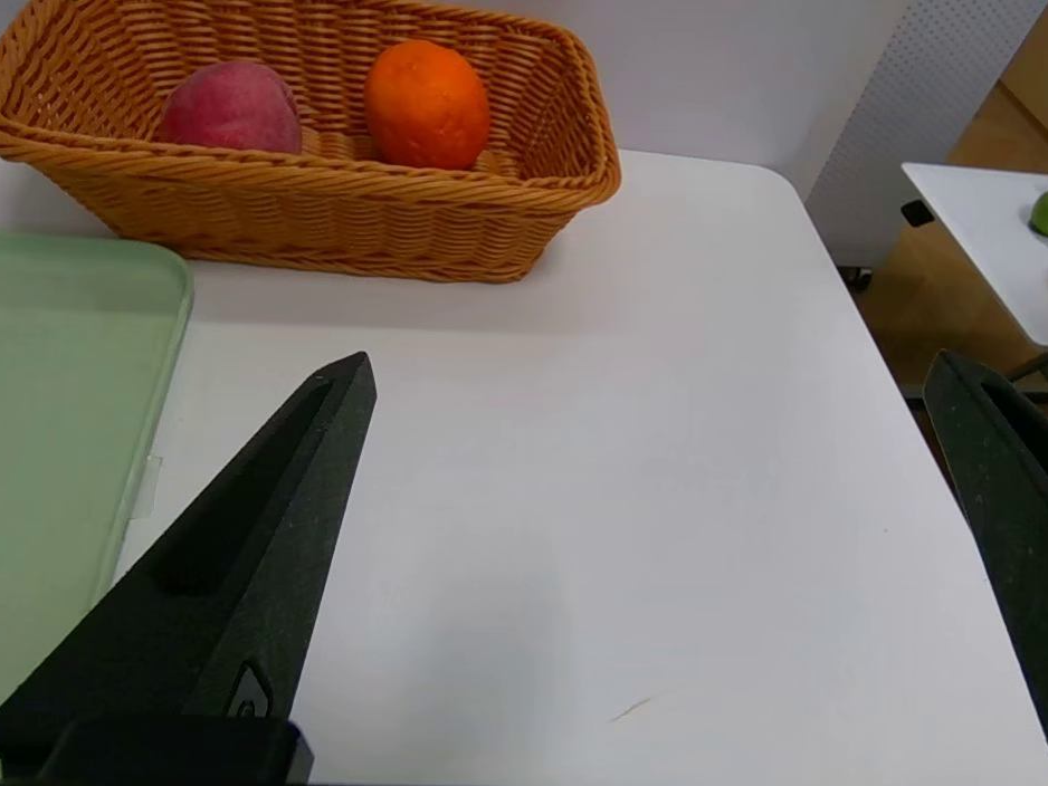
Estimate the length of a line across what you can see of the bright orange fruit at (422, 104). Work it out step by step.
Real span: about 6.9 cm
Opposite edges: (365, 104), (487, 104)
Span in pixels = 487 - 365 = 122 px
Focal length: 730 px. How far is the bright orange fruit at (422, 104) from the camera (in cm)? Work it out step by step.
Distance = focal length * real span / span in pixels = 730 * 6.9 / 122 = 41.3 cm
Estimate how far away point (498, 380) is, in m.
0.384
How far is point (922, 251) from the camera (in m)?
2.052
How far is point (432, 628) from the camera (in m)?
0.289
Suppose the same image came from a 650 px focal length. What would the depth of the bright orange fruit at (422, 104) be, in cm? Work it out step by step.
Distance = focal length * real span / span in pixels = 650 * 6.9 / 122 = 36.8 cm
